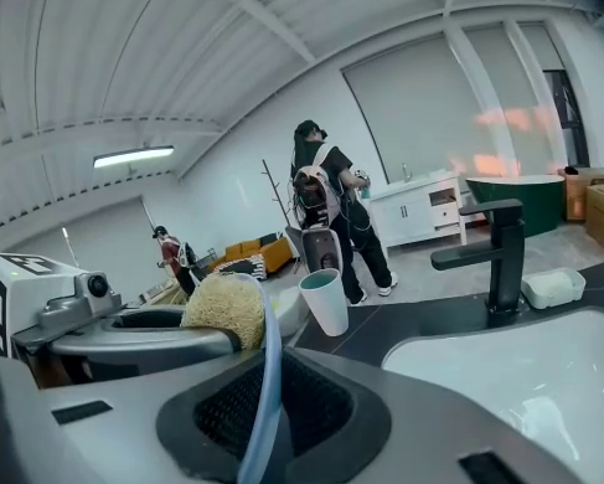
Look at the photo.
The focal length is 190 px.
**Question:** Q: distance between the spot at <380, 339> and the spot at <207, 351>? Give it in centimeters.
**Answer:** ~32.1 cm

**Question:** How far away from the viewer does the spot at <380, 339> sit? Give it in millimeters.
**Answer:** ~303 mm

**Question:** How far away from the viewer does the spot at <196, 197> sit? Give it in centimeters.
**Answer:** ~392.1 cm

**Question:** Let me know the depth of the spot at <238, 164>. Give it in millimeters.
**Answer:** ~3223 mm

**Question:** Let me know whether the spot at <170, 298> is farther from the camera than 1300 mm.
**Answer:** yes

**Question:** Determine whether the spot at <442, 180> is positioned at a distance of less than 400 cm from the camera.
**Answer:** yes

